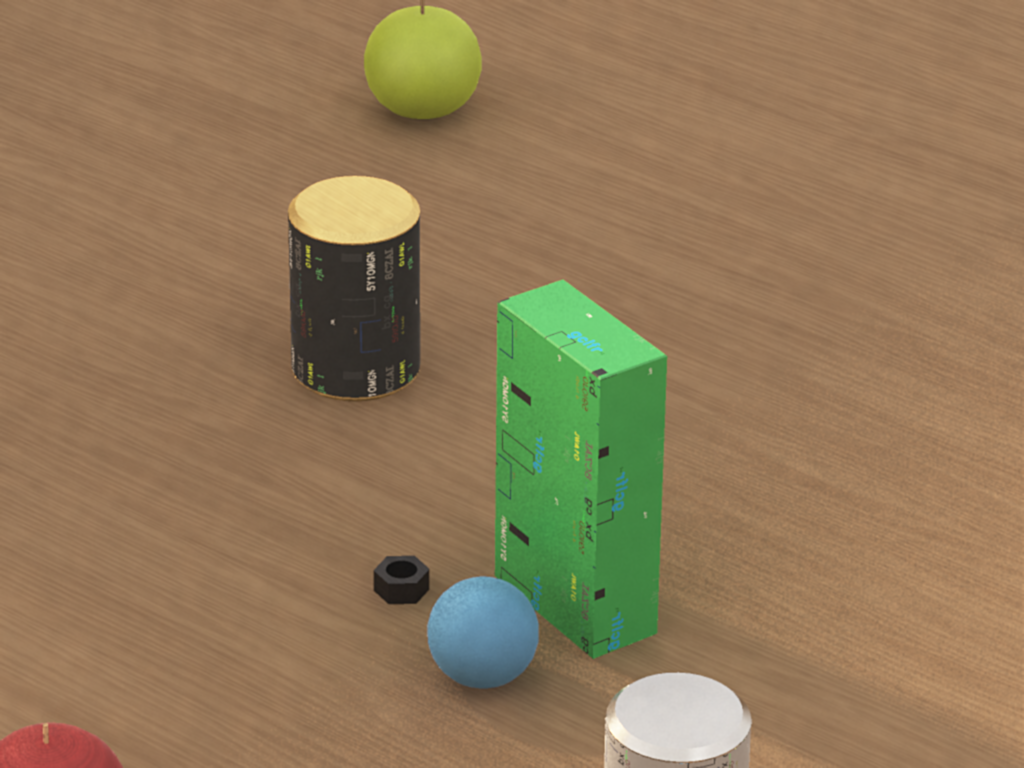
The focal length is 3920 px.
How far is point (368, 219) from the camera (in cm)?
218.5
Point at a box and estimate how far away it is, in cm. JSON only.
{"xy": [579, 466], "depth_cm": 197.1}
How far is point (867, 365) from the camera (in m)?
2.269
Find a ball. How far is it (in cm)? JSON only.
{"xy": [483, 632], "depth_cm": 196.1}
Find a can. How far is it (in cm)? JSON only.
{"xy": [354, 288], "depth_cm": 218.6}
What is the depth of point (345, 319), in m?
2.197
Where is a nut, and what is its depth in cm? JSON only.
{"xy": [401, 579], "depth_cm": 205.5}
